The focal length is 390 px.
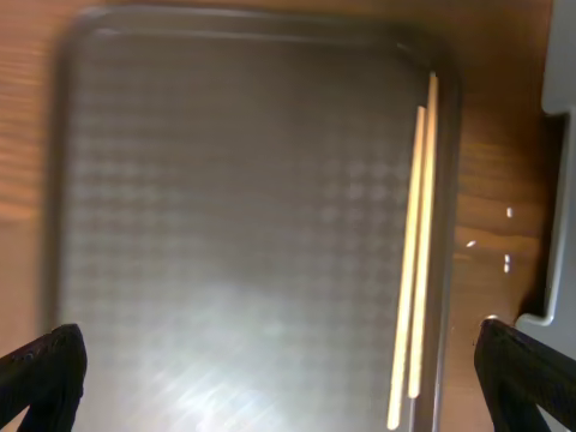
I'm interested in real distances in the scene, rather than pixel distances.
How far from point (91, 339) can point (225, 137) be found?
18.1 cm

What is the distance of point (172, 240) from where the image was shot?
287mm

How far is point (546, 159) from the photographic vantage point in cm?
29.1

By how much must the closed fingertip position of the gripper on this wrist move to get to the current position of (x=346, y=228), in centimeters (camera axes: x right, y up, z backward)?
(4.5, 2.5, -19.4)

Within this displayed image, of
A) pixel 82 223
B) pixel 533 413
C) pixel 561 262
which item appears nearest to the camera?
pixel 533 413

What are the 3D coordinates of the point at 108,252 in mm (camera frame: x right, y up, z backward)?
(-133, -27, -286)

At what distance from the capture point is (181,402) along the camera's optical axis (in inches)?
11.47

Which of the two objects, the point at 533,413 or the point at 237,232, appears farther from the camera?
the point at 237,232

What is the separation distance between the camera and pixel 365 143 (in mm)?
287

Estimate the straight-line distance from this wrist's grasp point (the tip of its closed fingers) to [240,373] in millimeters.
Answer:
217

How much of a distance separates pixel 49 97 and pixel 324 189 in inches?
8.48

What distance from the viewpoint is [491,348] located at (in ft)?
0.284

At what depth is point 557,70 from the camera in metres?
0.282

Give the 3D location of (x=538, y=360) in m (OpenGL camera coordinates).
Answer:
(0.047, -0.027, -0.074)

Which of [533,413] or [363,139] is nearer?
[533,413]

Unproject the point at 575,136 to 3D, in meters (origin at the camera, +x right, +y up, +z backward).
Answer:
(0.188, 0.052, -0.256)

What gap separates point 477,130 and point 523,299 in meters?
0.131

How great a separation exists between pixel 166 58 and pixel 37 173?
5.09 inches

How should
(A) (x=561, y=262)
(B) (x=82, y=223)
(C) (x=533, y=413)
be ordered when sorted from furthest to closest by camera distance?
1. (B) (x=82, y=223)
2. (A) (x=561, y=262)
3. (C) (x=533, y=413)

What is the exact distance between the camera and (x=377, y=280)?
0.955ft

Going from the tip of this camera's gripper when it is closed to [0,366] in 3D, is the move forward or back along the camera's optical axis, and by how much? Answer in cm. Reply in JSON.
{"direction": "back", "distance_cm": 2.5}

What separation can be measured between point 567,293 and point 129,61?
0.337m

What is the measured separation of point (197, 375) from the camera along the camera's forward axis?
0.955ft

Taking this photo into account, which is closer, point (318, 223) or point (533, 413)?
point (533, 413)

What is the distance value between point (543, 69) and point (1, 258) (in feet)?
1.410

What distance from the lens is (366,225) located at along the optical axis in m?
0.289

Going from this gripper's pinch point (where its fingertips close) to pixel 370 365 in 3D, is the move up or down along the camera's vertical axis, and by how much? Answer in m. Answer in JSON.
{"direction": "down", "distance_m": 0.078}
